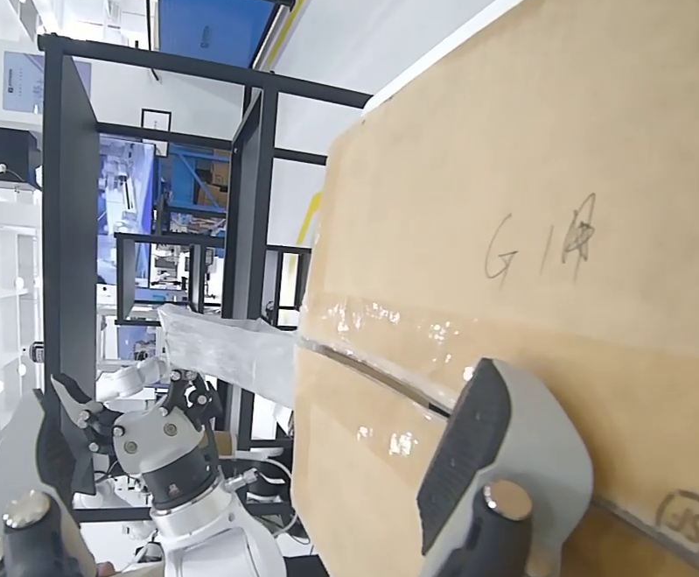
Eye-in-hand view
**Question:** quick check: point [448, 338] or point [644, 221] closer to cam? Tell me briefly.
**Answer:** Should be point [644, 221].

**Question:** Can you tell how far point [515, 216] is from the camera? Answer in a sentence.
**Answer:** Point [515, 216] sits about 12.1 cm away.

**Question:** Can you tell if point [606, 146] is closer to the camera than point [143, 87]?
**Answer:** yep

**Question:** If I'm looking through this camera, how far away is point [491, 478]? Answer in a sentence.
**Answer:** I'd estimate 8.0 cm.

